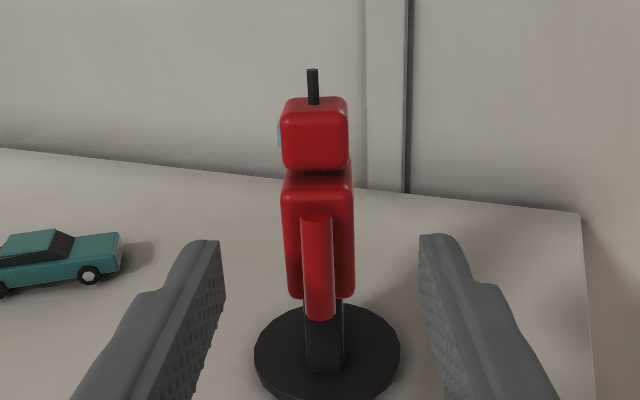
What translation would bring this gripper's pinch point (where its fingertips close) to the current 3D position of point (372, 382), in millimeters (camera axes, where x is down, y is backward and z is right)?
(48, -42, 19)

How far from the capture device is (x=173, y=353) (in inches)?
4.49

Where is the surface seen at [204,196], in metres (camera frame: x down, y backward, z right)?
(-0.002, -0.371, -0.078)

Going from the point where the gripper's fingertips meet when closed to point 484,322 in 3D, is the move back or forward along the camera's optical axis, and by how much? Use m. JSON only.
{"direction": "back", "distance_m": 0.048}

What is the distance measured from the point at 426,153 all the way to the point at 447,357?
0.825 feet

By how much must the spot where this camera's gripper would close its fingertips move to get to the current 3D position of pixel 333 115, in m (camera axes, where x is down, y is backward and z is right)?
(-0.046, -0.008, 0.004)

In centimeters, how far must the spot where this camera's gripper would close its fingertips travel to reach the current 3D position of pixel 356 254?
13.5

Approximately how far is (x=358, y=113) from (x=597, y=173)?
0.15 m

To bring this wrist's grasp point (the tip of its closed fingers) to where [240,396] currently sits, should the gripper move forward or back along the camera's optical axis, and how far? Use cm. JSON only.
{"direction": "forward", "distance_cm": 4.6}

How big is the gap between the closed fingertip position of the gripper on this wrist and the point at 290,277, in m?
0.03

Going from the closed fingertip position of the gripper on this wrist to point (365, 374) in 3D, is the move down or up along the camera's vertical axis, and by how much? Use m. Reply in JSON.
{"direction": "down", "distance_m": 0.046}

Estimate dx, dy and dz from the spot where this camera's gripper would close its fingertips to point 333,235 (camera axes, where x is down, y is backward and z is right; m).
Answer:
(-0.008, -0.017, 0.004)

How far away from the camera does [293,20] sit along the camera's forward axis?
35.1 cm

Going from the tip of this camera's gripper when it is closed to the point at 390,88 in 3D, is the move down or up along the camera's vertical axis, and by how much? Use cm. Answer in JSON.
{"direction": "up", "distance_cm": 8.8}

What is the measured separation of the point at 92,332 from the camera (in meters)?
0.25

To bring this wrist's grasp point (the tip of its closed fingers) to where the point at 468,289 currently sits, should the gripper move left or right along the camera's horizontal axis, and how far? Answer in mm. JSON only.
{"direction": "right", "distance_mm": 34}

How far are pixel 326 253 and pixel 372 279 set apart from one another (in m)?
0.11

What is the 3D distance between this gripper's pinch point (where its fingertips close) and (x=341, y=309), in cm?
4.1

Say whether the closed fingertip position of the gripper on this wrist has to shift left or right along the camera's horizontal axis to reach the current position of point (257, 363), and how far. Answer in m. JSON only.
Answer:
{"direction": "left", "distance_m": 0.025}

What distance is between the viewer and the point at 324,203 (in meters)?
0.17
